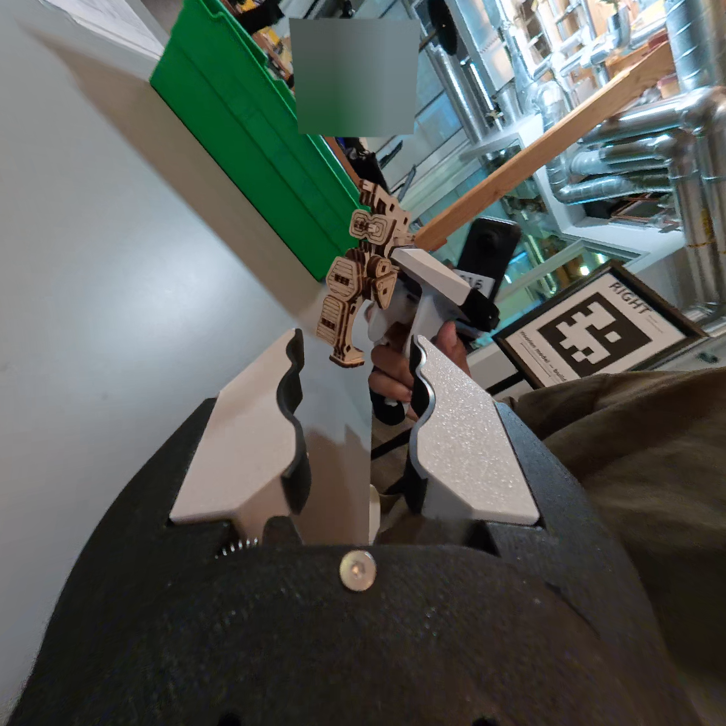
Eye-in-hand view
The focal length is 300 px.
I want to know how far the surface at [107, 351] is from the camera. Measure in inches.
5.3 in
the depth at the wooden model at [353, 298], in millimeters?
145 mm
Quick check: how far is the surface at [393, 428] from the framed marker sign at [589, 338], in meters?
1.296 m
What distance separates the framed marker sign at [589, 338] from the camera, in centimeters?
67.9 cm
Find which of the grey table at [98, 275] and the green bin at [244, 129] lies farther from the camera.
the green bin
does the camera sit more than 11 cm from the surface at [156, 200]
yes
